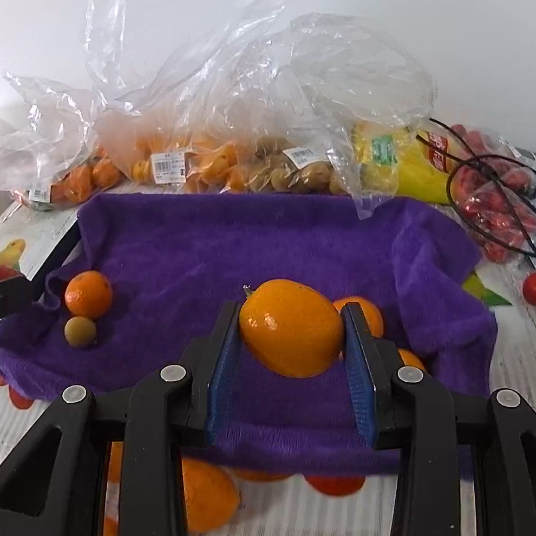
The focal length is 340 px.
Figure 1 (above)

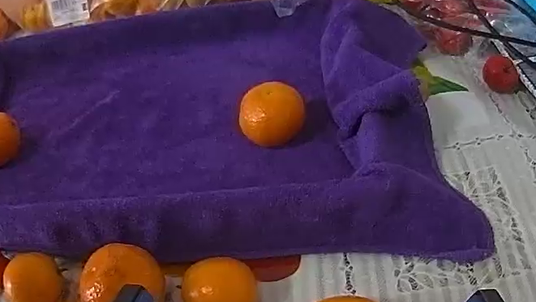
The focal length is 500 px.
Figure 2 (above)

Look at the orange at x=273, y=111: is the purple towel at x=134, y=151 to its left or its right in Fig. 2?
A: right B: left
B: left
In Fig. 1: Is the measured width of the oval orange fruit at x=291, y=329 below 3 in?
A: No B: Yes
B: Yes
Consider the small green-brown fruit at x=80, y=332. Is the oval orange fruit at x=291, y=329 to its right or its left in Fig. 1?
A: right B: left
A: right
